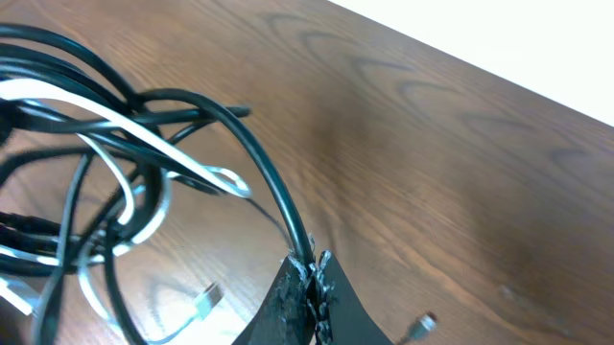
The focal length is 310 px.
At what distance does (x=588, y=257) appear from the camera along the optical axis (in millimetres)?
388

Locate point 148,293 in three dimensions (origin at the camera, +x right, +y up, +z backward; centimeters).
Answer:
(-20.7, -16.4, -41.2)

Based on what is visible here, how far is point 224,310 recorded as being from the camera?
39.6cm

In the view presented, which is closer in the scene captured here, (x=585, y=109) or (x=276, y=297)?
(x=276, y=297)

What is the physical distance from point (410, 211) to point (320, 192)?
0.414ft

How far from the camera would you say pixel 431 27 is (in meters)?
0.52

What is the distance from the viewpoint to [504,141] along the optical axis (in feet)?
1.51

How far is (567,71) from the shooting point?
43.6cm

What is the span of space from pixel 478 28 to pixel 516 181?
237 mm

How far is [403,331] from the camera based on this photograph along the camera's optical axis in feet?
1.22

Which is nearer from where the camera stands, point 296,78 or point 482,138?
point 482,138

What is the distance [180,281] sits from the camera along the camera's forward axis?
415 mm

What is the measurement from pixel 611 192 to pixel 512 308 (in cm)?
21.8

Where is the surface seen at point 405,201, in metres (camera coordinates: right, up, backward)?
(0.142, -0.043, -0.435)

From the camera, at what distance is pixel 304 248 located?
0.288ft

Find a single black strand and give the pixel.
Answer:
(271, 175)

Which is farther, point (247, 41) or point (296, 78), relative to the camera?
point (247, 41)

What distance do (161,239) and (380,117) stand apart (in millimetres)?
374
